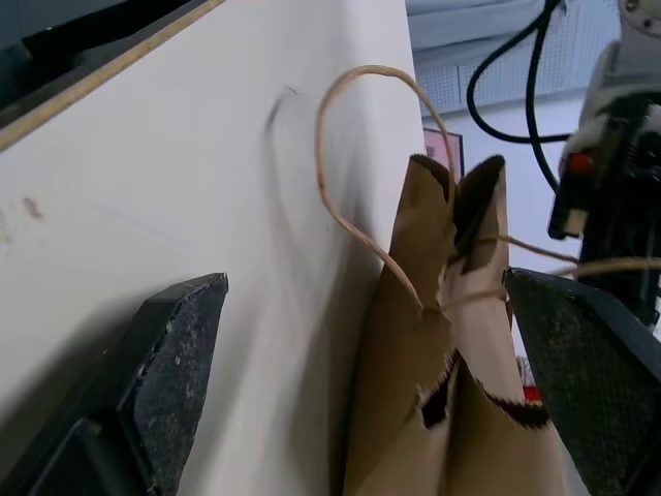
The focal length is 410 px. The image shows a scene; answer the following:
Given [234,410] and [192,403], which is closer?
[192,403]

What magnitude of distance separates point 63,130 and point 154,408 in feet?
0.17

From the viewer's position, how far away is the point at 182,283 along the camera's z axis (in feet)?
0.29

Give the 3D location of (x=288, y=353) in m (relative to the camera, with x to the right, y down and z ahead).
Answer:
(-0.014, 0.039, 0.152)

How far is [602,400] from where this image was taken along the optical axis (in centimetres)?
6.9

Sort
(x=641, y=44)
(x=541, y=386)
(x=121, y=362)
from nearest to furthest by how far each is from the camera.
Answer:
(x=121, y=362)
(x=541, y=386)
(x=641, y=44)

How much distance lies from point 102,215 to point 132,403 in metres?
0.04

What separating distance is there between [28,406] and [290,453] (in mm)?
98

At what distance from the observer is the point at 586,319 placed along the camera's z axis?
73mm

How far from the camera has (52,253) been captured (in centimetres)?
7.0

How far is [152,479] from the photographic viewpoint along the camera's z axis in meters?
0.06

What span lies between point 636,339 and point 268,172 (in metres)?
0.11

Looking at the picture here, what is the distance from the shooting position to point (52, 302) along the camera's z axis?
0.07 meters

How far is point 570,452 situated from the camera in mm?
78

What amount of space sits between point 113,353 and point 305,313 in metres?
0.11

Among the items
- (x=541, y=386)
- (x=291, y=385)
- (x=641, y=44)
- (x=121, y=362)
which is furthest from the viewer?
(x=641, y=44)

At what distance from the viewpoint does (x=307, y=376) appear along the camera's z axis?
6.49 inches

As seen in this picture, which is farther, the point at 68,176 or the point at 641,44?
the point at 641,44

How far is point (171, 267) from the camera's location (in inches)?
3.76

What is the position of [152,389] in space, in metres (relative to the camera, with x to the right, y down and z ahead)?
(-0.027, 0.022, 0.063)

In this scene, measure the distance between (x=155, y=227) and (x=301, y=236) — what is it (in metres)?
0.08

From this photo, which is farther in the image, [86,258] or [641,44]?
[641,44]

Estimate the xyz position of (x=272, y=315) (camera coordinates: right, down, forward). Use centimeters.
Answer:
(-1.9, 2.3, 14.2)
